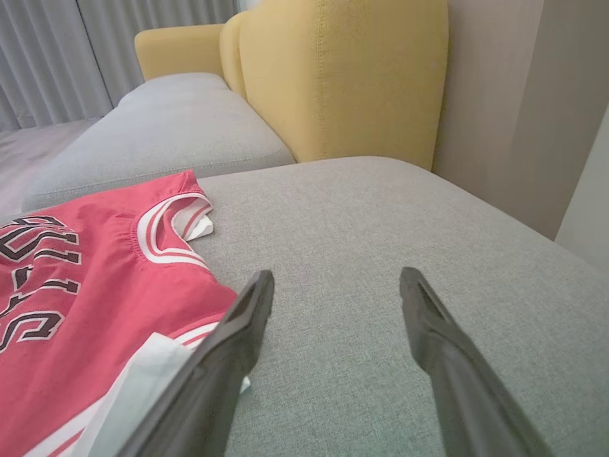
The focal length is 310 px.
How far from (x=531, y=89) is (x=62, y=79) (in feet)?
13.108

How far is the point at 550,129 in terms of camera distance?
586 millimetres

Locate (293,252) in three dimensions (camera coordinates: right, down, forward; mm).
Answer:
(-10, 23, 292)

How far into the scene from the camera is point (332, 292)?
0.813 feet

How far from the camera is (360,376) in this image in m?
0.192

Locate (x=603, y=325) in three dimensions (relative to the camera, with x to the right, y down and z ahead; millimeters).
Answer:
(233, 75, 213)

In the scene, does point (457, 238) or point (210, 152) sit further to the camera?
point (210, 152)

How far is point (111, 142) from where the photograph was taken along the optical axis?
783mm

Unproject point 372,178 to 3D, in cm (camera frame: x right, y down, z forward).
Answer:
(9.8, -7.3, 45.1)

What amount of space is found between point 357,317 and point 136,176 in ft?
1.989

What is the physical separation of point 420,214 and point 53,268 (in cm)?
34.2

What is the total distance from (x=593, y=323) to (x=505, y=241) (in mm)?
107

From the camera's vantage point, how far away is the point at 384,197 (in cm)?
38.8

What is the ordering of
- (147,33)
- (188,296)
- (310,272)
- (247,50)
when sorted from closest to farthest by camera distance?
1. (188,296)
2. (310,272)
3. (247,50)
4. (147,33)

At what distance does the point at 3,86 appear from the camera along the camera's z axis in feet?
10.207

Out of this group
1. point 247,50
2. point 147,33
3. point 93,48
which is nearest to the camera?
point 247,50

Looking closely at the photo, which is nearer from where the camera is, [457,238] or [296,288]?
[296,288]

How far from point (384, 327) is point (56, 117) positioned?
4.198 metres

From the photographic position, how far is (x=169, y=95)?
144.6 cm

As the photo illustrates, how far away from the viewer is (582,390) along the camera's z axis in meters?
0.178

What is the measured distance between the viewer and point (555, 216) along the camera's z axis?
72.9 cm

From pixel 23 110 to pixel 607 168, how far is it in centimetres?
439.9

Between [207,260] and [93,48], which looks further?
[93,48]
